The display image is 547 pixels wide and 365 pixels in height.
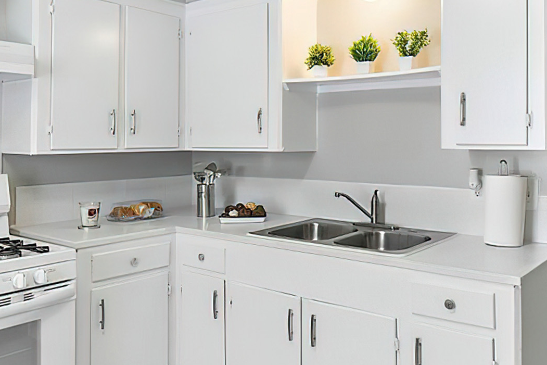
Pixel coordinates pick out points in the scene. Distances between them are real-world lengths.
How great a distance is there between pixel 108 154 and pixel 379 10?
175cm

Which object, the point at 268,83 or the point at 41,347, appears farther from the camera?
the point at 268,83

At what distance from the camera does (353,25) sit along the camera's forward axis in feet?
10.8

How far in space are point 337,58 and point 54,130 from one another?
60.0 inches

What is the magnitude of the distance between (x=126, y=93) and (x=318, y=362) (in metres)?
1.73

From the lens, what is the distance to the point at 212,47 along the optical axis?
346 cm

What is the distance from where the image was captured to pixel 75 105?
3101 mm

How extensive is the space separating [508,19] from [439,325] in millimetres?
1195

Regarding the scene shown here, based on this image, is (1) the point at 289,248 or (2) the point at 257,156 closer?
(1) the point at 289,248

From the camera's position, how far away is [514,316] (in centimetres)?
203

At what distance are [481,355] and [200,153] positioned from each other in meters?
2.42

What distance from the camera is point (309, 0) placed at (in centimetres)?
332

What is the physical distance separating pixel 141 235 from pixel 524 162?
1838 millimetres

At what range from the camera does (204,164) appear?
4.00 meters

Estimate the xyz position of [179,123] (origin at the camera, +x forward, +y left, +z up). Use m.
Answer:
(3.62, 0.55, 0.36)

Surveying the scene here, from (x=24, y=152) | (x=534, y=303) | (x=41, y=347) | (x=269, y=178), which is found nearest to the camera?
(x=534, y=303)

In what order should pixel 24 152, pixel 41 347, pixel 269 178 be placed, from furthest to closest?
pixel 269 178 > pixel 24 152 > pixel 41 347

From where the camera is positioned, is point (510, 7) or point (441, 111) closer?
point (510, 7)

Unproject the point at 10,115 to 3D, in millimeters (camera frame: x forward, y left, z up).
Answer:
(3122, 1305, 345)

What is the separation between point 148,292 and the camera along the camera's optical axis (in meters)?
3.12

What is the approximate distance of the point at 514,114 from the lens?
90.2 inches

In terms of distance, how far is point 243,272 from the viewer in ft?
9.55

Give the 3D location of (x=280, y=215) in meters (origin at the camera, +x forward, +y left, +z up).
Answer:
(3.66, -0.05, -0.19)
